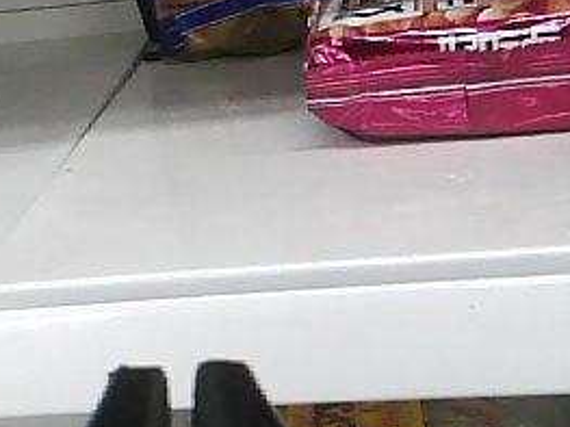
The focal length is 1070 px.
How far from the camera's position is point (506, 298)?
0.879 ft

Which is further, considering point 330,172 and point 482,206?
point 330,172

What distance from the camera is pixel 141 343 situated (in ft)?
0.91

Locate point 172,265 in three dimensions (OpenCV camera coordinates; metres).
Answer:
(-0.030, 0.014, 0.290)

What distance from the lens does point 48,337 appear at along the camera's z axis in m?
0.28

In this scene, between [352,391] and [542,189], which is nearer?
[352,391]

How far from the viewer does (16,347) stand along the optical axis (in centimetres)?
28.2

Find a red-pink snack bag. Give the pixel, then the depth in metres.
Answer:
[499, 48], 0.343 metres

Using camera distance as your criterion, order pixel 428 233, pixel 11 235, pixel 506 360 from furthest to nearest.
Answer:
pixel 11 235
pixel 428 233
pixel 506 360

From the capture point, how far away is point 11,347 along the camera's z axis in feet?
0.93

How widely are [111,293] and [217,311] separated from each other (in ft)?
0.10

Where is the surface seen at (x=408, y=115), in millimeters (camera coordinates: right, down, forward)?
(40, -32, 356)

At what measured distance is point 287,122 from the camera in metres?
0.41

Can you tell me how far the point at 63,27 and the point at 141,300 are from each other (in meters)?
0.37

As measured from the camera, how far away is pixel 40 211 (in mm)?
348

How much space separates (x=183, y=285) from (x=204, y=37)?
25.0 cm

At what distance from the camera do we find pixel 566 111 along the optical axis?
0.35 metres

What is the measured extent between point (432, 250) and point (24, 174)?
0.18m
